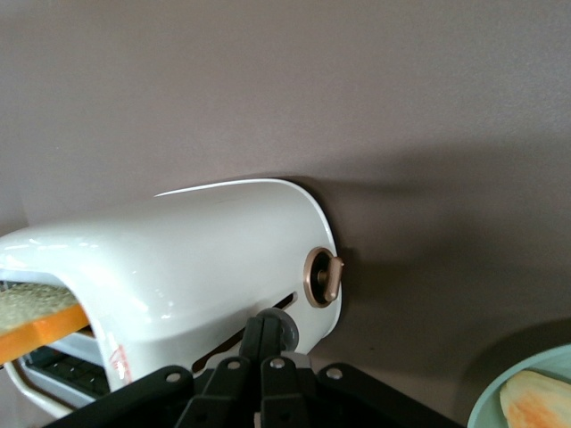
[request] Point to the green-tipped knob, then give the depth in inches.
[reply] Can't see any green-tipped knob.
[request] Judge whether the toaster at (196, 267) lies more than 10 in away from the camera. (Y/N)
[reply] N.
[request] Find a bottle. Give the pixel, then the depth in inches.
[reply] Not in view.
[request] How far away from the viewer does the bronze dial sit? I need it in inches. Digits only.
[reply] 8.8
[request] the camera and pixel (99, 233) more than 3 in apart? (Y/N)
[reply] Y.
